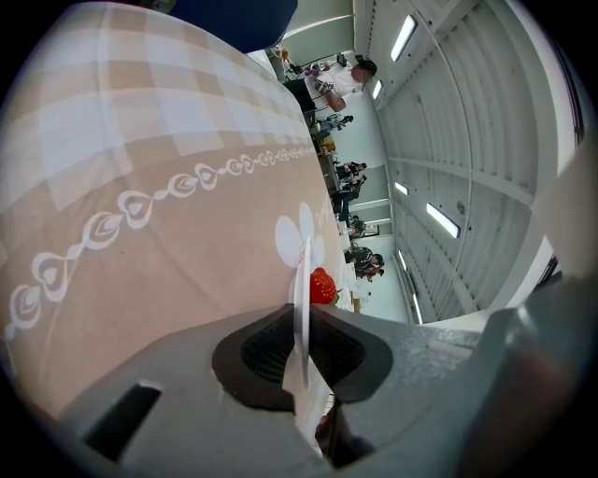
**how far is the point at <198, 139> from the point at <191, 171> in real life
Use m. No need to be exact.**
about 0.03 metres

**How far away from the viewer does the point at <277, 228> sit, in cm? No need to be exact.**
about 16 centimetres

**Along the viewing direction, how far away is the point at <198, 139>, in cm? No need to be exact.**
about 8 centimetres

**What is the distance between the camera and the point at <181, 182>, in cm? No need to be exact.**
about 7 centimetres

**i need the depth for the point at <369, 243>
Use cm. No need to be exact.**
about 467 centimetres

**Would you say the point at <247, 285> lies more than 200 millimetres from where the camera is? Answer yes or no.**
no

